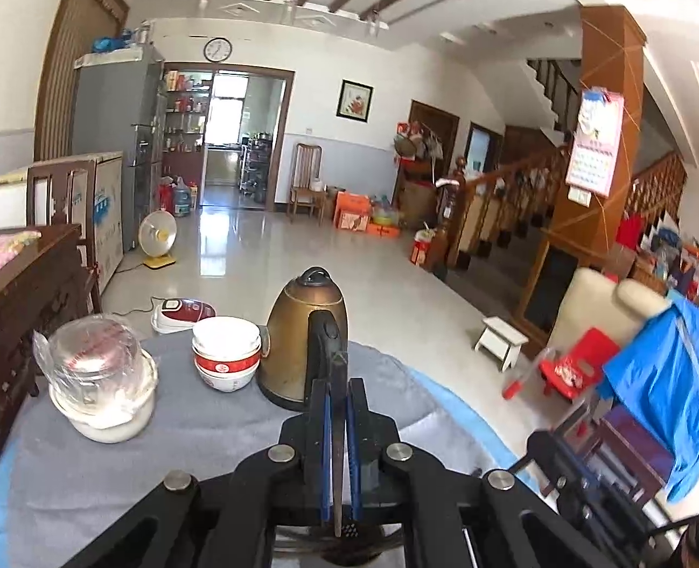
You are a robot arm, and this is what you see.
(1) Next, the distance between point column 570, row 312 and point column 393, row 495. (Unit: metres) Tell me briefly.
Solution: That's roughly 2.01 metres.
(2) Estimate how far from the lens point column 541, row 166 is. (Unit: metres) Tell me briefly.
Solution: Its depth is about 3.20 metres.
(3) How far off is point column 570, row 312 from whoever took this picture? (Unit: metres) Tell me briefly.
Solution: That's 1.61 metres.
